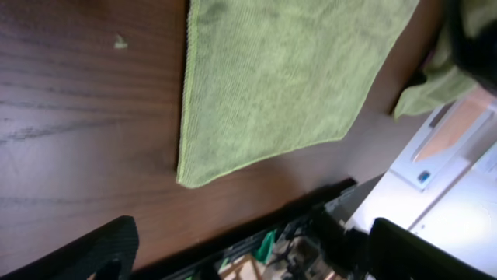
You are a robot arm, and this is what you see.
> Please tell me the depth of the green cloth at (287, 55) as seen from the camera.
Options: 39 centimetres | 23 centimetres
23 centimetres
> Side offset from my fingertips to the green cloth at (287, 55)?
Options: right by 3 centimetres | left by 3 centimetres
right by 3 centimetres
